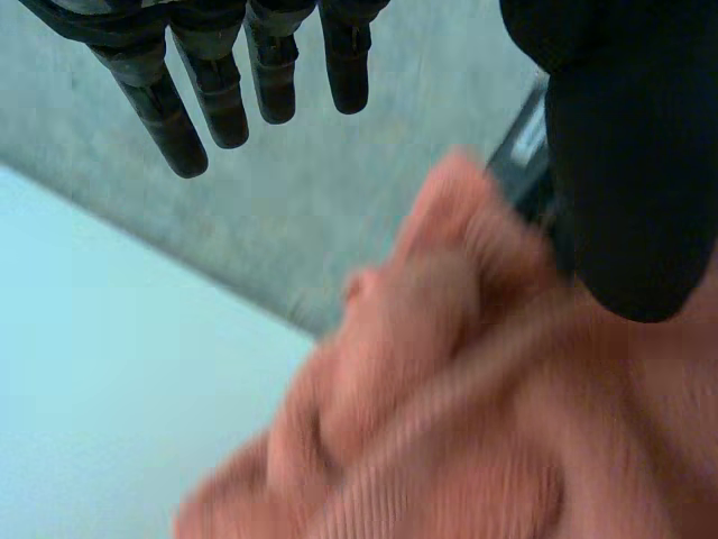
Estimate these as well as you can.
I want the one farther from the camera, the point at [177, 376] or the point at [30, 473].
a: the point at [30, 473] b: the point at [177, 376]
b
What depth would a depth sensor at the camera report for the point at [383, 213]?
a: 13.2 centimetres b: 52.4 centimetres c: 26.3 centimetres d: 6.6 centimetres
b
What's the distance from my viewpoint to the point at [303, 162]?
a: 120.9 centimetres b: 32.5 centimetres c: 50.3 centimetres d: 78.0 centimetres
c
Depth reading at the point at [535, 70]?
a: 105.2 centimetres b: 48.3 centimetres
b
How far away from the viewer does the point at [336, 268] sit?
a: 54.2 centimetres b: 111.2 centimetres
a
